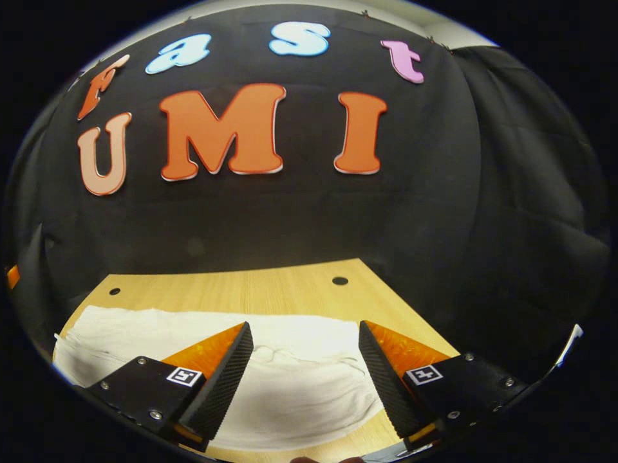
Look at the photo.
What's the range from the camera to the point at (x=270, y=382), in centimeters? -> Roughly 27.7 cm.
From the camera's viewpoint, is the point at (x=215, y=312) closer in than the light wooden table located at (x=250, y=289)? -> Yes
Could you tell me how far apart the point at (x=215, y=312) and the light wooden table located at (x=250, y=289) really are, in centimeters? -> About 14.7 cm.
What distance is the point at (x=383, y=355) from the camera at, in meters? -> The depth is 0.089 m.
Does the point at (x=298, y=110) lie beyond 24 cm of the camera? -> Yes
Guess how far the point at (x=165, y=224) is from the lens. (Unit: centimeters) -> About 52.6 cm.
